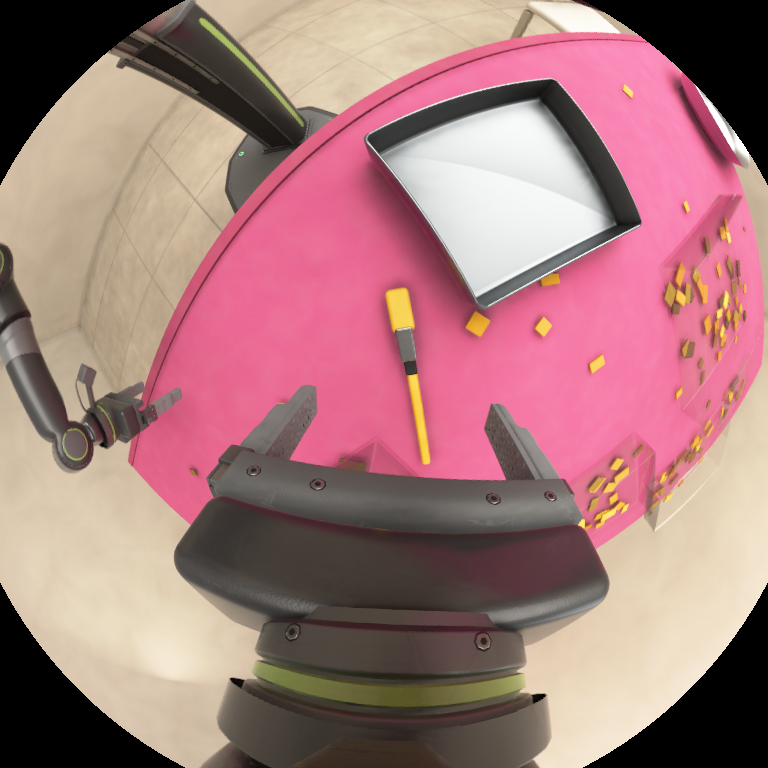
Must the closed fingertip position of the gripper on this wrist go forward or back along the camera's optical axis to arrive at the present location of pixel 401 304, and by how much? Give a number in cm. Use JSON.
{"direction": "forward", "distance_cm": 14.1}

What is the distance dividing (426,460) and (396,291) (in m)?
0.261

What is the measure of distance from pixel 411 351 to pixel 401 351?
13 mm

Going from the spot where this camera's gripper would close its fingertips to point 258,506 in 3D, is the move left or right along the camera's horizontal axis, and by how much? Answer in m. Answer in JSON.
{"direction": "left", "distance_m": 0.045}

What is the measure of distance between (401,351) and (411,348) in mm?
13

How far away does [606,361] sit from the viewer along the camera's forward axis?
0.319 m

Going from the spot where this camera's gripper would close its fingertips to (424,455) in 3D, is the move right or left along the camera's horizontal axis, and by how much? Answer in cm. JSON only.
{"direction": "right", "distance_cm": 5.2}

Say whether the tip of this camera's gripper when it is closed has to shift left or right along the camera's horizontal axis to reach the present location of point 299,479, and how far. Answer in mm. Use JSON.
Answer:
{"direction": "left", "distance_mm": 36}

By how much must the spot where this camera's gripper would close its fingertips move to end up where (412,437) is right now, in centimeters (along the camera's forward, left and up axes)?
(24.0, -3.3, -6.9)

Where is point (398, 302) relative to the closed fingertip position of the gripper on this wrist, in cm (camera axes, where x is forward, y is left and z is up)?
(14.0, -0.5, 11.4)

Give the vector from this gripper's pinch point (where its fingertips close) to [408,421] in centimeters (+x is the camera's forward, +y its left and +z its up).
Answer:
(22.8, -2.5, -4.1)

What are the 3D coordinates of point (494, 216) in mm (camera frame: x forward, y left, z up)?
(260, -139, 210)

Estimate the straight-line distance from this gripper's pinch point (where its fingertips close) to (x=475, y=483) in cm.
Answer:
9.3

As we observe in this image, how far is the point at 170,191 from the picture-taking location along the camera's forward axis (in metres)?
0.823

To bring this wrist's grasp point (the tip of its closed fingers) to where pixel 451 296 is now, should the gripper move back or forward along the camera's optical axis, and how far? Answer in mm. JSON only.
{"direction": "forward", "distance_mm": 150}

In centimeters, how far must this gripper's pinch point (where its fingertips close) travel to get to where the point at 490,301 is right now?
18.0

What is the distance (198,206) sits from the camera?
0.878 m

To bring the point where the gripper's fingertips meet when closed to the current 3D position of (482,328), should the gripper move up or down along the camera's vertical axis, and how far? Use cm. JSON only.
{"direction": "up", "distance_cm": 8.8}

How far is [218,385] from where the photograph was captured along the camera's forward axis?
1.304ft

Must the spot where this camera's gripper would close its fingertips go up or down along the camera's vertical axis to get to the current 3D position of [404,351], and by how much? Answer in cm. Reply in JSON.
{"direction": "up", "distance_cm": 5.6}
